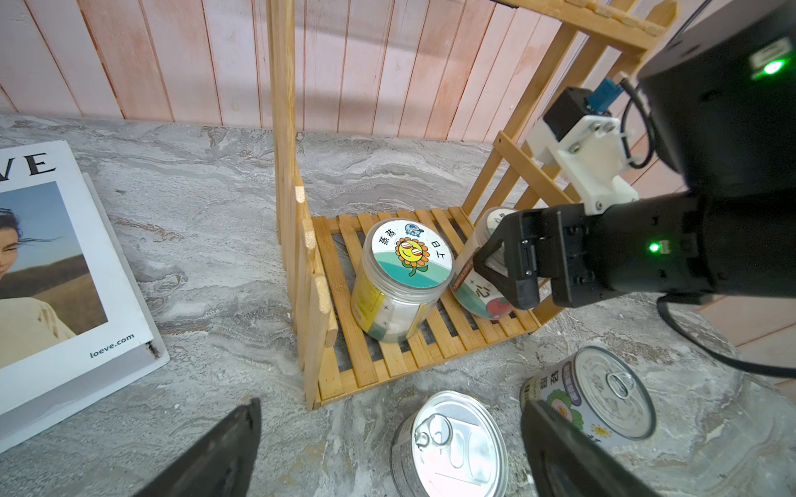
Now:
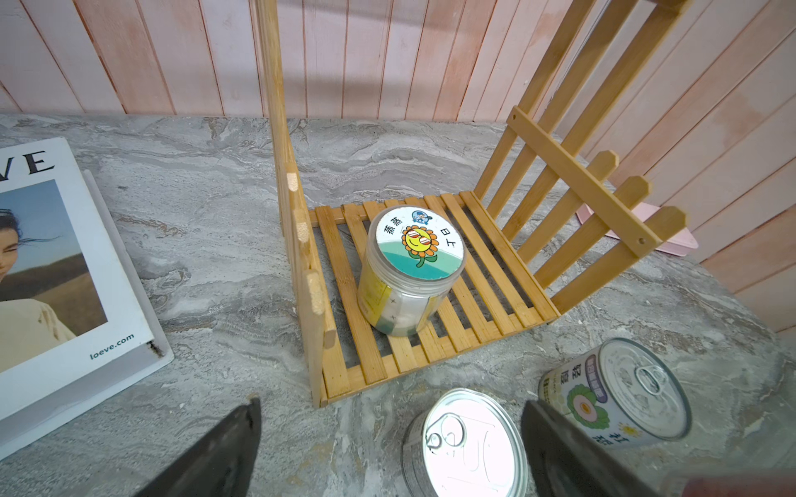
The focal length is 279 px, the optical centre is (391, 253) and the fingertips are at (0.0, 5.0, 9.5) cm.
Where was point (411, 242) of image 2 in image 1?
[404, 252]
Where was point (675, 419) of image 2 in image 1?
[641, 421]
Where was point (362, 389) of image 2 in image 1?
[354, 392]
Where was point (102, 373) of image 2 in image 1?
[100, 372]
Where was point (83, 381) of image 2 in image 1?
[81, 379]
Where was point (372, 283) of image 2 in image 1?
[367, 291]
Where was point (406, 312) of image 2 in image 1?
[397, 318]
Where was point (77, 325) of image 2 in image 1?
[77, 324]
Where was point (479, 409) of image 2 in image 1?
[464, 411]
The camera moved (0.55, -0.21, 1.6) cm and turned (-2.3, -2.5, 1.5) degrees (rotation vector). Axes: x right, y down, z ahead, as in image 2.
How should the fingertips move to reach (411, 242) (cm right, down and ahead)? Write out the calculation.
In image 1: (404, 252)
Lens distortion: small
Corrected for the turn = (404, 252) rotated by (2.3, 2.5, -1.5) degrees = (416, 240)
Shift in x = 416 - 411 = 5 px, too small to triangulate
Depth by eye ≈ 22.3 cm
Right of the camera = (x - centre x) × depth / focal length = (411 - 391) × 22.3 / 279 = 1.6 cm
Down from the camera = (y - centre y) × depth / focal length = (242 - 253) × 22.3 / 279 = -0.9 cm
From the fingertips = (right, down, depth) - fingertips = (1.6, -0.9, 22.3) - (0.0, 5.0, 9.5) = (1.6, -5.9, 12.8) cm
Between the fingers? no
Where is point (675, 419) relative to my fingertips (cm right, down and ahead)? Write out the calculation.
In image 1: (641, 421)
Lens distortion: small
Corrected for the turn = (641, 421) rotated by (2.3, 2.5, -1.5) degrees = (662, 406)
Shift in x = 662 - 675 = -13 px
Pixels from centre = 662 - 391 = 271 px
Depth = (focal length × move right - pixels from centre × move ahead) / shift = (279 × 0.55 - 271 × 1.6) / (-13) = (153.45 - 433.6) / (-13) = -280.15 / (-13) = 21.5 cm
Right of the camera ≈ 22.0 cm
Down from the camera ≈ 11.9 cm
From the fingertips = (right, down, depth) - fingertips = (22.0, 11.9, 21.5) - (0.0, 5.0, 9.5) = (22.0, 6.9, 12.0) cm
Between the fingers? no
